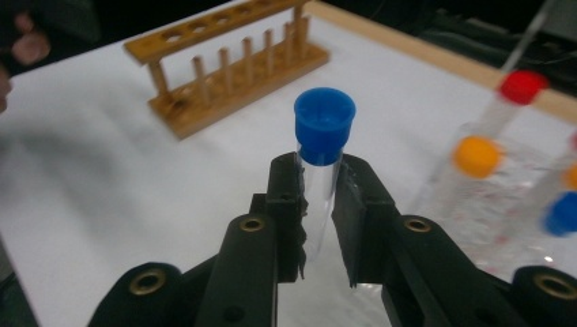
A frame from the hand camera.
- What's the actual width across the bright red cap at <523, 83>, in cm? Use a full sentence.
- The real width of the bright red cap at <523, 83> is roughly 2.3 centimeters.
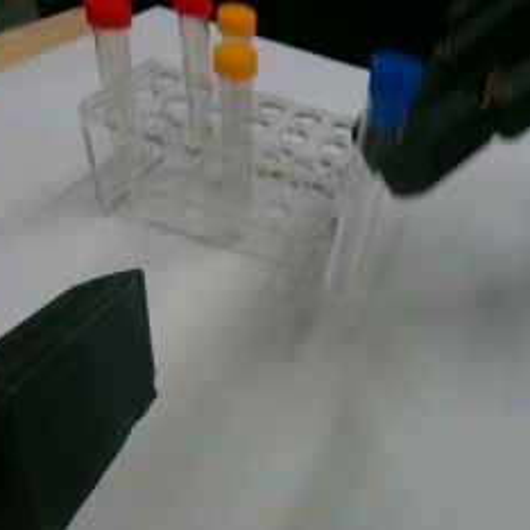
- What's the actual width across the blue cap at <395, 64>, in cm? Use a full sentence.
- The real width of the blue cap at <395, 64> is roughly 1.5 centimeters.
